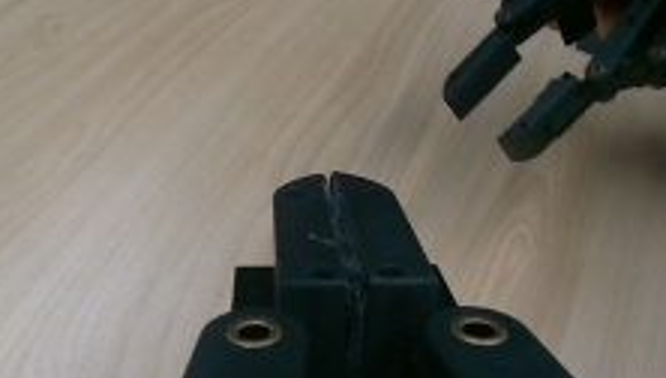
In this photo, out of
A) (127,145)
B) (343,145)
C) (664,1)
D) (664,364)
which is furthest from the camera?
(343,145)

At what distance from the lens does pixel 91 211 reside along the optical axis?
1.023 feet

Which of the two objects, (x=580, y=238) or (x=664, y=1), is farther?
(x=580, y=238)

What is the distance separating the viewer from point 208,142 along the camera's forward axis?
360 millimetres

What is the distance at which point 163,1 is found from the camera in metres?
0.44

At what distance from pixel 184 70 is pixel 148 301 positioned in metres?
0.17

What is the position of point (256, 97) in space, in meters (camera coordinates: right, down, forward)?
(-0.046, -0.054, 0.392)

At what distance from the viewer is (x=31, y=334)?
262mm

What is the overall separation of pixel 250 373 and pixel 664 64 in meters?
0.26

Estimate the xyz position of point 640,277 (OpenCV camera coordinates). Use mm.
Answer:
(161, 47, 351)

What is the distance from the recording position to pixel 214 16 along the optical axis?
0.44m

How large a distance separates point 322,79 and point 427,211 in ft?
0.38

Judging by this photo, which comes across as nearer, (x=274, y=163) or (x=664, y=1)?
(x=664, y=1)

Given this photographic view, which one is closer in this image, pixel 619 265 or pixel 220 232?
pixel 220 232

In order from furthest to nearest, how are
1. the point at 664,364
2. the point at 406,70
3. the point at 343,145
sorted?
the point at 406,70 → the point at 343,145 → the point at 664,364

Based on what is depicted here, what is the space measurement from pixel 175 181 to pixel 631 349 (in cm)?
24.0

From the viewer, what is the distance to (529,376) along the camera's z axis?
67 millimetres

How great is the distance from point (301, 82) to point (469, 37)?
5.58 inches

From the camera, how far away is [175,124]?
0.36 meters

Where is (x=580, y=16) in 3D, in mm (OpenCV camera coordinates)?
(121, -84, 337)

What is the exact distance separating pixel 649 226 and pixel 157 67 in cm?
30.1

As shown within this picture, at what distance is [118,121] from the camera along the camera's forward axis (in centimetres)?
35.7

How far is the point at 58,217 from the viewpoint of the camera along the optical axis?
305mm
